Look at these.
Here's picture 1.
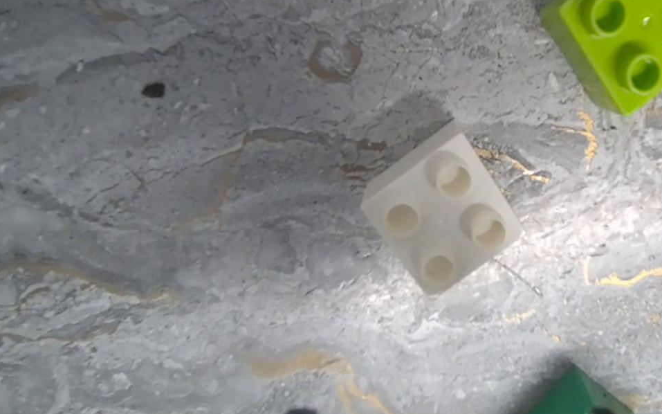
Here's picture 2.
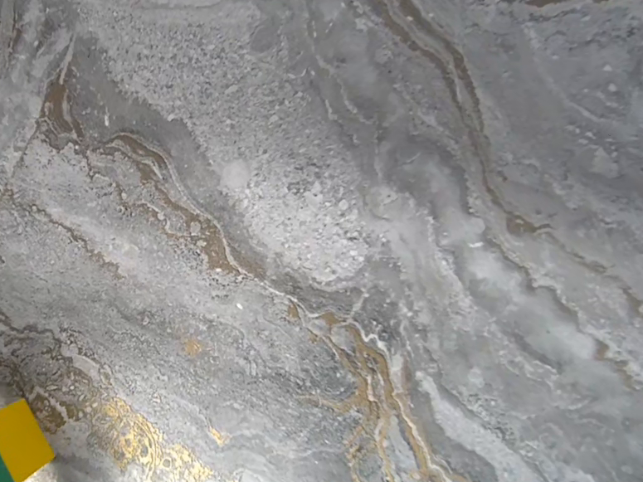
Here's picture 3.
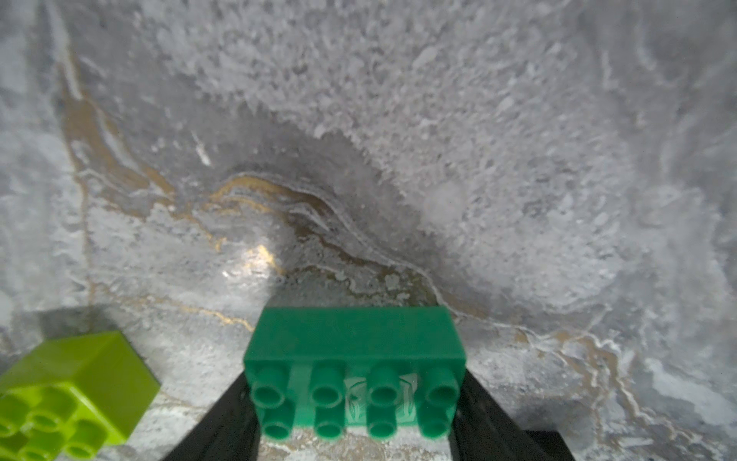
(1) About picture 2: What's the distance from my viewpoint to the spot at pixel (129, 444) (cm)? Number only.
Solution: 24.2
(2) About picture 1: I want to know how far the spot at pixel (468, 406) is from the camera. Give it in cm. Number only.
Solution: 15.7
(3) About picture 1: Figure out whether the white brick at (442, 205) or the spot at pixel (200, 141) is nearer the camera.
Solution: white brick at (442, 205)
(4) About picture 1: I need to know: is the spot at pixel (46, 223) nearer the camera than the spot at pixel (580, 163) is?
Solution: no
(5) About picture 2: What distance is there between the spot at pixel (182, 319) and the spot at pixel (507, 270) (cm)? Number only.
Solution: 13.1
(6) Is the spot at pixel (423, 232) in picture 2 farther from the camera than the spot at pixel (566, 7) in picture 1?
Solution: yes
